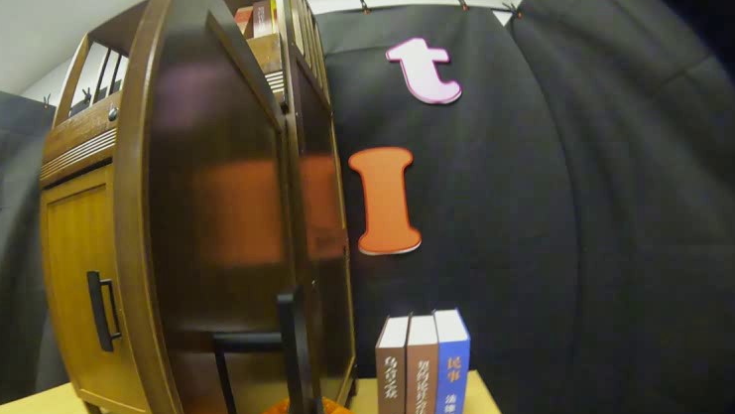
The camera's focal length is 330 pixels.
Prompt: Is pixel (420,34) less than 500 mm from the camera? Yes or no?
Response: No.

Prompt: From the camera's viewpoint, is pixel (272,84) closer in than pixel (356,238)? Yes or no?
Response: Yes.

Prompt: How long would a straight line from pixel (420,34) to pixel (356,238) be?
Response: 863 mm.

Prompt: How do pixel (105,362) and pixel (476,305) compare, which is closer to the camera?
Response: Pixel (105,362).

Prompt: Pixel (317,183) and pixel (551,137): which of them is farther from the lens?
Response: Pixel (551,137).

